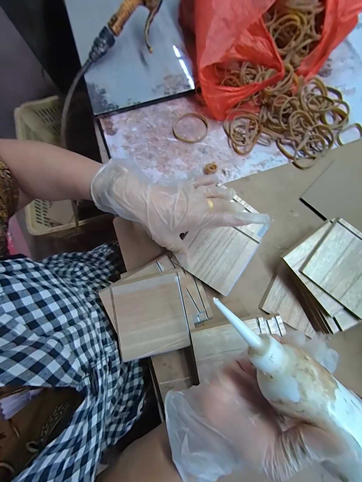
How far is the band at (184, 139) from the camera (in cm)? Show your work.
Opposite edges: (172, 127), (208, 127)
True span ≈ 6.9 cm
Span in pixels = 208 - 172 = 36 px
Focal length ≈ 180 px
Depth = focal length * true span / span in pixels = 180 * 6.9 / 36 = 34.5 cm
